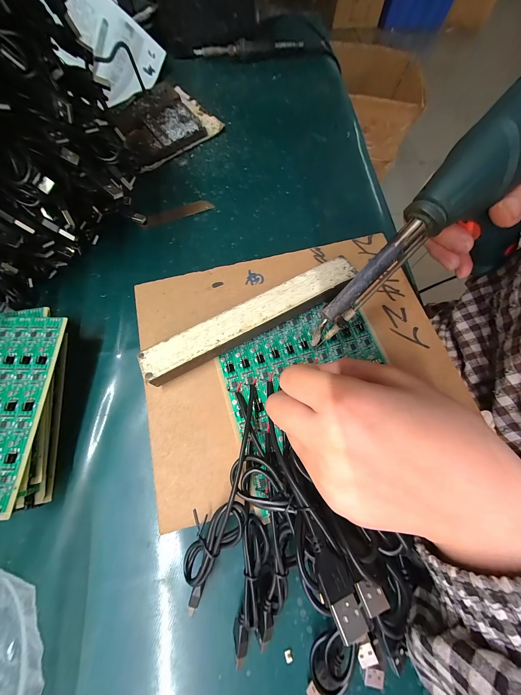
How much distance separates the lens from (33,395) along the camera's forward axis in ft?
0.609

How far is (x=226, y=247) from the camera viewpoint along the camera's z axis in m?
0.278

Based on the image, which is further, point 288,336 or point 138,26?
point 138,26

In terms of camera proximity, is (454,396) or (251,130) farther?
(251,130)

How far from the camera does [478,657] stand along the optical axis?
0.291 ft

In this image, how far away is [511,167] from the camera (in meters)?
0.125

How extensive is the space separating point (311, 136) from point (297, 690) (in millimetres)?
590

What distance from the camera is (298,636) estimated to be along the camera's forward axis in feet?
0.548

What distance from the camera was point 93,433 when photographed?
210 mm

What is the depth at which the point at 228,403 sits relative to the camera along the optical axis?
185mm

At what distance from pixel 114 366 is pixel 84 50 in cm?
28.7

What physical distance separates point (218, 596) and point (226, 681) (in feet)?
0.159

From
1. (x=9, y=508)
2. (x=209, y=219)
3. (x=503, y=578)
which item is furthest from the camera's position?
(x=209, y=219)

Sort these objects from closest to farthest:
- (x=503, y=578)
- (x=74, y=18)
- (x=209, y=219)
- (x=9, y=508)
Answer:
1. (x=503, y=578)
2. (x=9, y=508)
3. (x=209, y=219)
4. (x=74, y=18)

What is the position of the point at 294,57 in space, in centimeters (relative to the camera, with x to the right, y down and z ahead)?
(5.9, -50.4, 39.7)

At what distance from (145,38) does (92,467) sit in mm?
595

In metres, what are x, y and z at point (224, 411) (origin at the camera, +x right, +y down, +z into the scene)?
(-0.029, 0.051, 0.184)

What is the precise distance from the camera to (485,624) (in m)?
0.092

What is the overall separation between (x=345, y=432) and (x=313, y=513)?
0.195 ft

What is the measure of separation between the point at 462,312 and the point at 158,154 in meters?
0.425

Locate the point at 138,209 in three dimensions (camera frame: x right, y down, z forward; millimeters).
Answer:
(-155, -175, 290)

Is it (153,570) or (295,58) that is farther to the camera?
(295,58)

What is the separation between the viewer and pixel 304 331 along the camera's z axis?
0.672 ft
